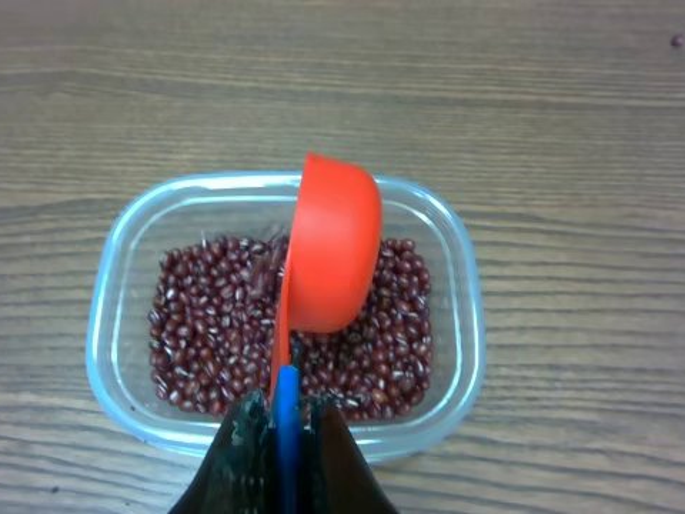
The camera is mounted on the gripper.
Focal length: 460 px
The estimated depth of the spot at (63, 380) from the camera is 23.9 cm.
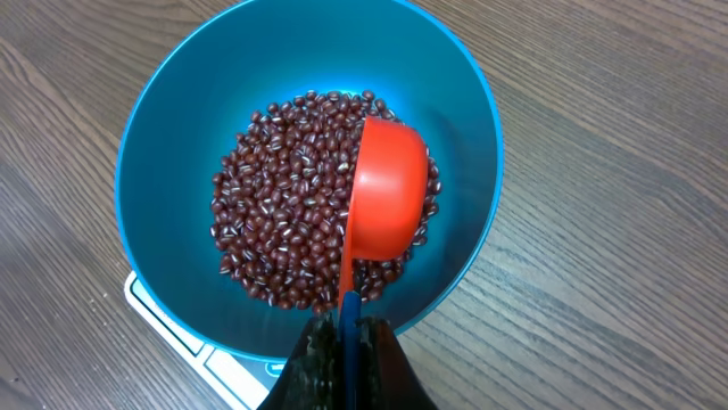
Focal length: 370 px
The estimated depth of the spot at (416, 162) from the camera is 14.4 cm.
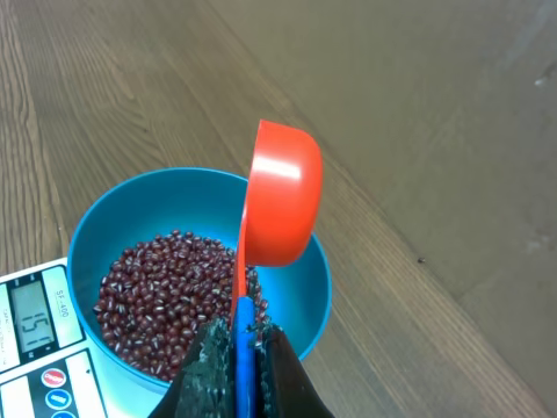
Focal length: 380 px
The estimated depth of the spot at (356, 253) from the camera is 44.2 cm.
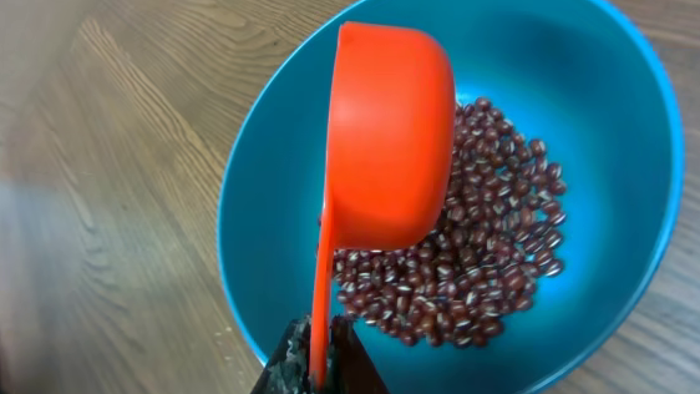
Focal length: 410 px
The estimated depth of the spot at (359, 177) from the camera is 9.1 cm.
